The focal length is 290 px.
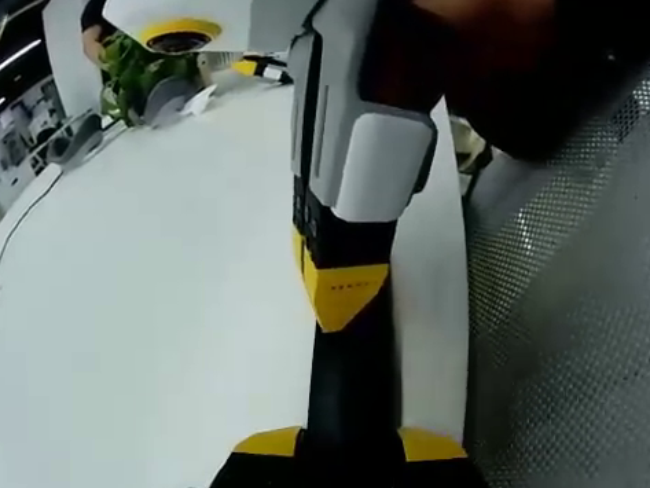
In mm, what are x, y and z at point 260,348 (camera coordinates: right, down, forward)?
(-35, 55, 146)

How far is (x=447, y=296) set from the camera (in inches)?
6.11

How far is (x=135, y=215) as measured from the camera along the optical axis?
0.833 ft

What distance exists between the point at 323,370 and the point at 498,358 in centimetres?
8.7

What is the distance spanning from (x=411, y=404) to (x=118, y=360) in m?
0.181

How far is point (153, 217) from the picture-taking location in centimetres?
24.4

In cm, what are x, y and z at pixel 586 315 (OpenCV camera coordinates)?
(10.3, 2.4, 7.8)

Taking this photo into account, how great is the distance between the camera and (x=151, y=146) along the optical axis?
0.384m

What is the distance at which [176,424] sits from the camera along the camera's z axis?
0.385 feet

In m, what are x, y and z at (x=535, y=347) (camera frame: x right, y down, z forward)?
(0.093, 0.043, 0.098)

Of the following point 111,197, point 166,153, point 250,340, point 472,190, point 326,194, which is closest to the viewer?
point 326,194

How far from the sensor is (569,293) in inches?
3.54

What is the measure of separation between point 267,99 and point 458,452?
50.7cm

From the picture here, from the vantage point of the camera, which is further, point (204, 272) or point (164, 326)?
point (204, 272)

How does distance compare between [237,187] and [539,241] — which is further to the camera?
[237,187]

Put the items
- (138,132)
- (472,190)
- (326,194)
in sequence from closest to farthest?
(326,194), (472,190), (138,132)

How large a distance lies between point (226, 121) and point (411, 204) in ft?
1.040

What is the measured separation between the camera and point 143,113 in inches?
18.14

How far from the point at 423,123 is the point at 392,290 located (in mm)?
114

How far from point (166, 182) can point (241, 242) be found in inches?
6.37

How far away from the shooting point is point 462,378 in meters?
0.120

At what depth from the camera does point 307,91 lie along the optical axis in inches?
3.88

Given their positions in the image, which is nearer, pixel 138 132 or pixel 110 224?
pixel 110 224
